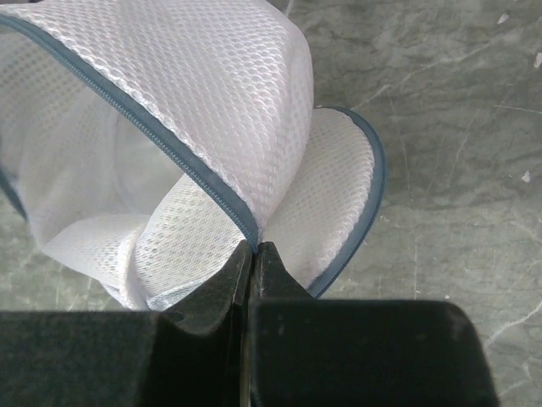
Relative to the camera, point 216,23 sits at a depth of 5.9in.
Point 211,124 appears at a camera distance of 5.0in.
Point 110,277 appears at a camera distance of 6.4in.
